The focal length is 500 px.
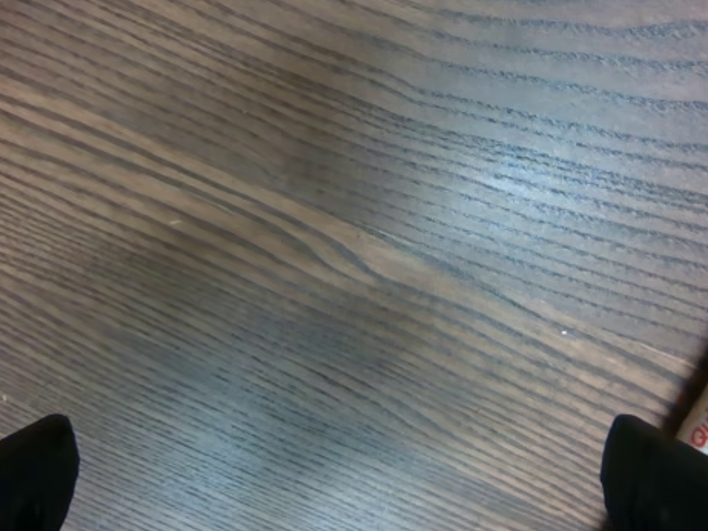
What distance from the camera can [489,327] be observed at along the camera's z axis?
0.598ft

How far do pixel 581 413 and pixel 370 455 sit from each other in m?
0.079

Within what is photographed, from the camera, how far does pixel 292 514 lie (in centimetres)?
19.6

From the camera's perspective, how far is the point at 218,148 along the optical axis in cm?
17.6

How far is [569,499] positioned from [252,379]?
129 mm

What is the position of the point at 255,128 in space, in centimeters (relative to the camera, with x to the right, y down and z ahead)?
(-3.5, -4.8, 17.4)

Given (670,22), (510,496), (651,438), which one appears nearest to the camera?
(651,438)

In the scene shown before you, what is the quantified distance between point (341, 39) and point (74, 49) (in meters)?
0.095

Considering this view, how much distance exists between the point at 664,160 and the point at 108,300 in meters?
0.205

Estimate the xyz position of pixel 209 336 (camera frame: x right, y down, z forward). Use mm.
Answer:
(-55, 27, 186)

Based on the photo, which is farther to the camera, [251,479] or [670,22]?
[251,479]

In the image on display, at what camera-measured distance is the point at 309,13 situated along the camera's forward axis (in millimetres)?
168

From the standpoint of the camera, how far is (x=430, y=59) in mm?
169

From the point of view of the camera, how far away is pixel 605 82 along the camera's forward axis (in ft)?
0.555

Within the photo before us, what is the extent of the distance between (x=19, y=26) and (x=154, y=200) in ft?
0.254

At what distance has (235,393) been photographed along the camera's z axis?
0.189m

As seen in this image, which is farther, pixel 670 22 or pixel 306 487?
pixel 306 487

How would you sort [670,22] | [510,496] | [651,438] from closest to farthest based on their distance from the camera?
[651,438], [670,22], [510,496]

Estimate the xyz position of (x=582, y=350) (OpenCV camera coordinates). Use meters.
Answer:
(0.082, 0.031, 0.183)

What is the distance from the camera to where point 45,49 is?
17.2 cm

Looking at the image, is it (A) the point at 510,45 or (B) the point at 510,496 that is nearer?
(A) the point at 510,45

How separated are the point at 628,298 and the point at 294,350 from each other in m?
0.121

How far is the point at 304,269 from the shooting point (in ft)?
0.594
